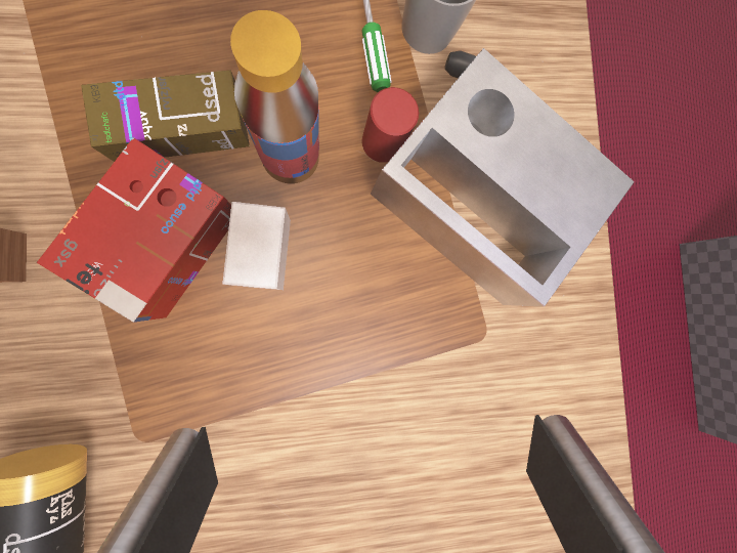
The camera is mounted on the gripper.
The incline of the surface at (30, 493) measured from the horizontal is 28°.
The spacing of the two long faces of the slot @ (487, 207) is 0.034 m.
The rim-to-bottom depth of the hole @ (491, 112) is 0.046 m.
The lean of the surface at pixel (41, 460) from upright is 0°.
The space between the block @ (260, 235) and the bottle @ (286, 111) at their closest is 0.029 m.
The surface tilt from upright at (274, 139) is 0°.
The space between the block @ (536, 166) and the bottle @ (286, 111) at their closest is 0.047 m.
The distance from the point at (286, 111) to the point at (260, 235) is 0.083 m.
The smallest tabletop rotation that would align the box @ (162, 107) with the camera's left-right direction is 10°.
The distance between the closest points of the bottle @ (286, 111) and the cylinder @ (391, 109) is 0.035 m.
